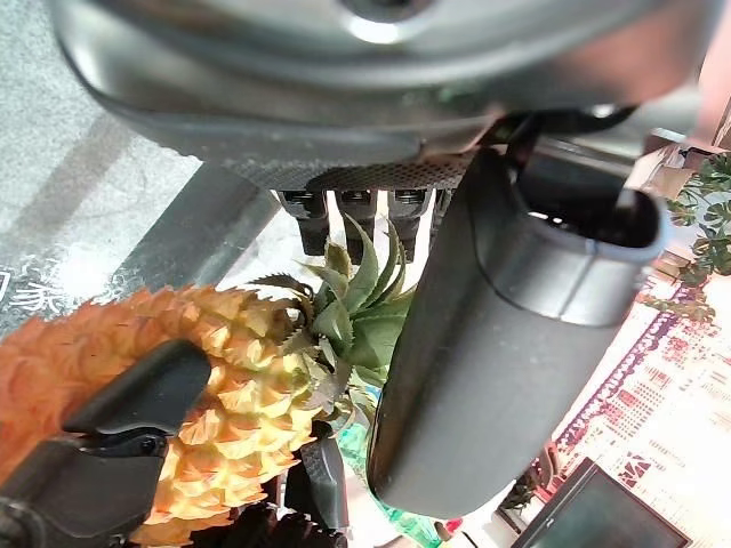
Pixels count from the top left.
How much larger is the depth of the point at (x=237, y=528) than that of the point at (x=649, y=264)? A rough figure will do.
10 cm
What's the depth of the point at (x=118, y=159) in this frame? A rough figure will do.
30 cm
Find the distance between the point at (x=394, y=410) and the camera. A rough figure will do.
8 cm
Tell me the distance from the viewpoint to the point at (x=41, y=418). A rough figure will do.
10 cm
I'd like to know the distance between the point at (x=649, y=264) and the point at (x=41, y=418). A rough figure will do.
15 cm
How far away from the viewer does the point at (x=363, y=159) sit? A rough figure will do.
6 cm
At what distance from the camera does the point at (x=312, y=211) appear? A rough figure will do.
13 cm
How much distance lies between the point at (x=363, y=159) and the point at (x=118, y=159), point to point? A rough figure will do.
33 cm
